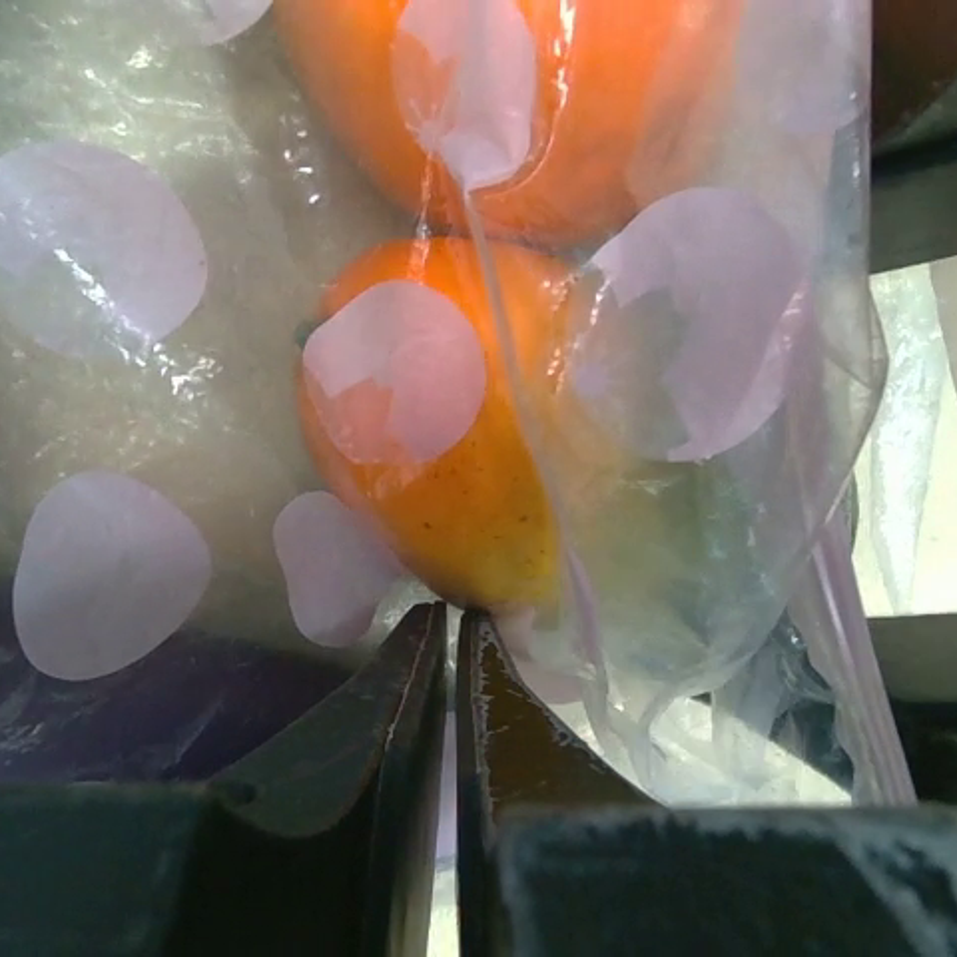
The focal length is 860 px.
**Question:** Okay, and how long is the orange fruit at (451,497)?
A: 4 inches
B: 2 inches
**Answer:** B: 2 inches

